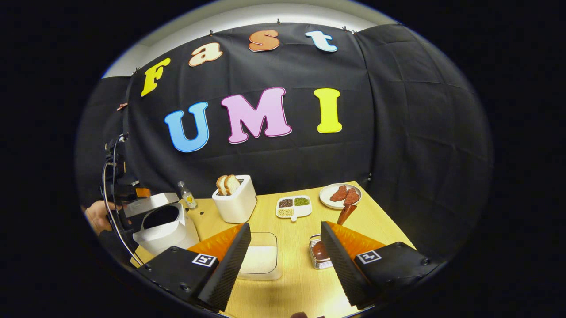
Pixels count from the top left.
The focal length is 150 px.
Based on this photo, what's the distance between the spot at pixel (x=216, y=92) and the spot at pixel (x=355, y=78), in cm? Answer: about 88.4 centimeters
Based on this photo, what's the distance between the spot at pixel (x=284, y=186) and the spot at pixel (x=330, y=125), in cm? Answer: about 50.7 centimeters
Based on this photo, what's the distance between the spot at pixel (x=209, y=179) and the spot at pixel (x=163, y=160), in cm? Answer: about 39.4 centimeters
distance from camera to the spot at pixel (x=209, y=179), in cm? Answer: about 80.8 centimeters
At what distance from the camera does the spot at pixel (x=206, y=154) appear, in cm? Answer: about 75.7 centimeters
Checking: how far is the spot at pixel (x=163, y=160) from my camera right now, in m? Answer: about 0.707 meters
